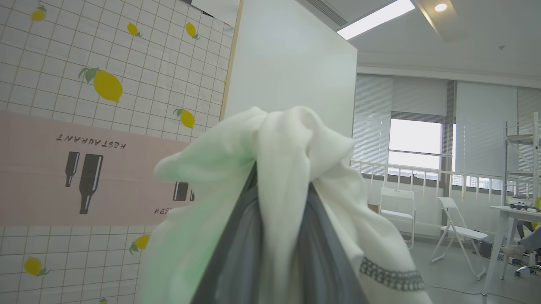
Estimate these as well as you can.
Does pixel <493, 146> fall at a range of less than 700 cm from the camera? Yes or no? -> yes
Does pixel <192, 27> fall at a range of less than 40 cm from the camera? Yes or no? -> no
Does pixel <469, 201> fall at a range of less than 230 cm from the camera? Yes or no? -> no
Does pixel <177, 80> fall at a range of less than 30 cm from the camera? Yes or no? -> no
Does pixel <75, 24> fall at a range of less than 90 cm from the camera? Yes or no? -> yes
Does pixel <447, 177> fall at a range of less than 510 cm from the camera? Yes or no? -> yes
